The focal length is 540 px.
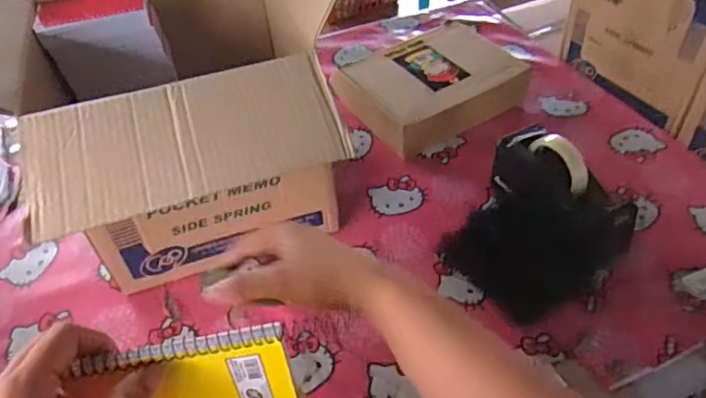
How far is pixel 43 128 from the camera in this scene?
516 mm

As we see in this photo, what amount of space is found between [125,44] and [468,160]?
51.7 cm

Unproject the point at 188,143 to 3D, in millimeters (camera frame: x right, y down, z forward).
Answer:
(-153, -51, 506)

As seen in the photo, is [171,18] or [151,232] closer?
[151,232]

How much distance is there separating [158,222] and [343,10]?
1346 mm

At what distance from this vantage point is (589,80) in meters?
0.98

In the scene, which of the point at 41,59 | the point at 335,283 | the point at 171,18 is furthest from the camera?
the point at 171,18

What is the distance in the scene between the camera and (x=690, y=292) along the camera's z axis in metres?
0.67

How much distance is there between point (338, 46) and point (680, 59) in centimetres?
61.0

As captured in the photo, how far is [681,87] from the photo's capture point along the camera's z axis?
2.699 ft

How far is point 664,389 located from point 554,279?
0.17 meters

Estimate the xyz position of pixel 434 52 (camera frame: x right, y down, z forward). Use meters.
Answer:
(0.144, -0.258, 0.957)

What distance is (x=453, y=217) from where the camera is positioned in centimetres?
76.5

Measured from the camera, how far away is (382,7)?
1940mm

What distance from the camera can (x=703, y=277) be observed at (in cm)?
68.1

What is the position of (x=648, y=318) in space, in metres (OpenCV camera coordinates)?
(0.351, 0.142, 0.647)

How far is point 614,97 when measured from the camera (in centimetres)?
94.2

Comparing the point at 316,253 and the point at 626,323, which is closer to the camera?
the point at 316,253

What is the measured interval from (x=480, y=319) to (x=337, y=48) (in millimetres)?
662

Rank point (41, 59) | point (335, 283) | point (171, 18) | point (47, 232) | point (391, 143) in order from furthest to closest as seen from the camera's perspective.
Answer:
point (391, 143) > point (171, 18) > point (41, 59) > point (47, 232) > point (335, 283)

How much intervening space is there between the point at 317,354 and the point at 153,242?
0.25 metres

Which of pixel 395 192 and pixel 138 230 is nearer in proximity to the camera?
pixel 138 230

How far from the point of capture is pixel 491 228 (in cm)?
76.8
